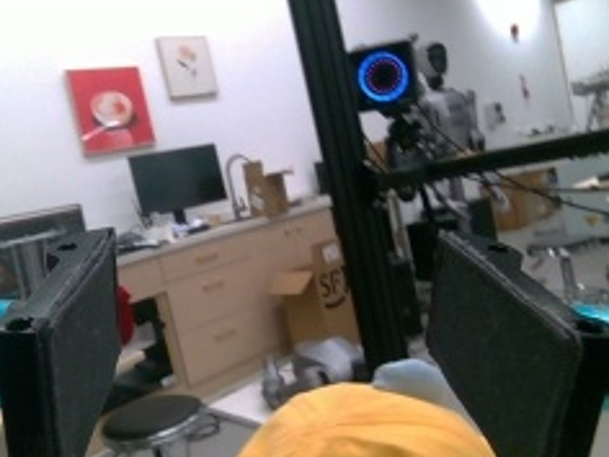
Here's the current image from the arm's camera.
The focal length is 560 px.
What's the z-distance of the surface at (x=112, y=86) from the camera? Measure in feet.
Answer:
~10.9 feet
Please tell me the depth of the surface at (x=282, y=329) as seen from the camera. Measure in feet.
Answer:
~10.8 feet
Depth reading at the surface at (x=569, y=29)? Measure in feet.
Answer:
~20.0 feet
